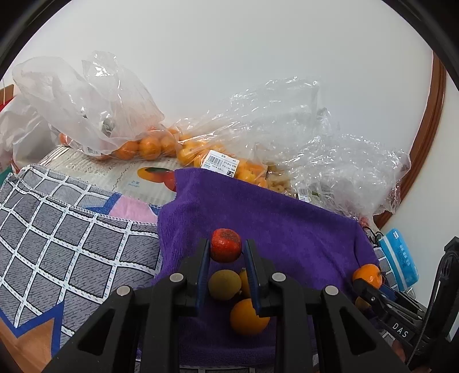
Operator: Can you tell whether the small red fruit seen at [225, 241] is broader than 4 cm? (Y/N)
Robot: N
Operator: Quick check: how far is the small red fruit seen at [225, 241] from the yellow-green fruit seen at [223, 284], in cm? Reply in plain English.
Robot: The vector from the small red fruit seen at [225, 241] to the yellow-green fruit seen at [223, 284] has a length of 4.5 cm.
